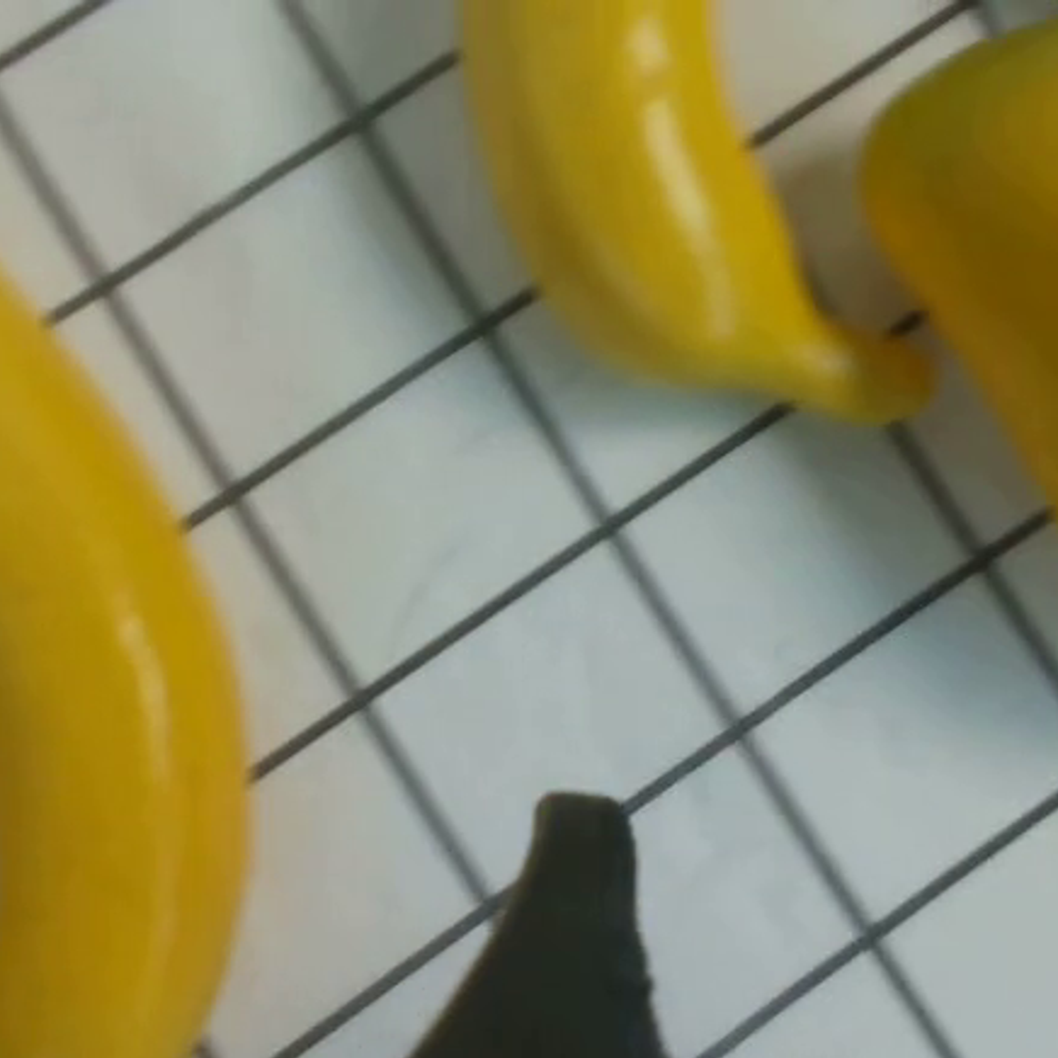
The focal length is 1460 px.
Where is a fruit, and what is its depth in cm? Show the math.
Pixel: (639, 207)
Edge pixels: (541, 291), (755, 167)
Apparent span = sqrt((755 - 541)^2 + (291 - 167)^2) = 247 px
Actual span: about 3.6 cm
Depth = focal length * actual span / apparent span = 1460 * 3.6 / 247 = 21.3 cm
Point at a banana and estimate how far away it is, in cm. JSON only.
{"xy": [13, 510], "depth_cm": 20.3}
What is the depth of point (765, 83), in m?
0.247
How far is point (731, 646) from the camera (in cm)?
24.0
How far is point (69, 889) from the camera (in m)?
0.209
